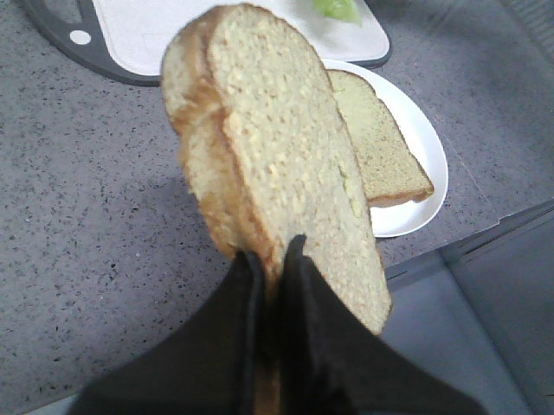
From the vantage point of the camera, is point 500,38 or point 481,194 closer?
point 481,194

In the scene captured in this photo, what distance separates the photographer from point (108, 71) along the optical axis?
336 millimetres

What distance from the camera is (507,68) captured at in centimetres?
54.9

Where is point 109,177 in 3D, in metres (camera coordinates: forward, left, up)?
(0.298, 0.118, 0.007)

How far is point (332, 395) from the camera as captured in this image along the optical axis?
63 mm

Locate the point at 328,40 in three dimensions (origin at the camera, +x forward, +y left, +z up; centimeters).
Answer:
(44.5, -5.3, 15.5)

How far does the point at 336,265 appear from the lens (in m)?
0.153

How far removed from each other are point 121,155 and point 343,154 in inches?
7.47

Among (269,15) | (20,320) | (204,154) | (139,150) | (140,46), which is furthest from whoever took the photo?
(140,46)

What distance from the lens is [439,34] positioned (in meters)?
0.535

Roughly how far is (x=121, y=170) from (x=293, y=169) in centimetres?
20.2

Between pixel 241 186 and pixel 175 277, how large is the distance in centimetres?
18.7

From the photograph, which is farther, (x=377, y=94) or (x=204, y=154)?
(x=377, y=94)

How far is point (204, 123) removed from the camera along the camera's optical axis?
0.115 metres

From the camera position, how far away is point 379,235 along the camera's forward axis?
13.14 inches

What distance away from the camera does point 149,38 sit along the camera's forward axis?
0.364m

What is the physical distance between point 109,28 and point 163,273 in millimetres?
214

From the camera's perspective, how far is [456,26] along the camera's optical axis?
1.833ft

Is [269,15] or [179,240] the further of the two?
[179,240]

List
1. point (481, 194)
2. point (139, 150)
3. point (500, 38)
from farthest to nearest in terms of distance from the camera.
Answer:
point (500, 38), point (481, 194), point (139, 150)

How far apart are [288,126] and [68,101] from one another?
0.238 meters

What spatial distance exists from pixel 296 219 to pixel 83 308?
0.181 meters

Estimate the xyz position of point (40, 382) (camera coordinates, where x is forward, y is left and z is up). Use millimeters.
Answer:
(229, 127, -104)
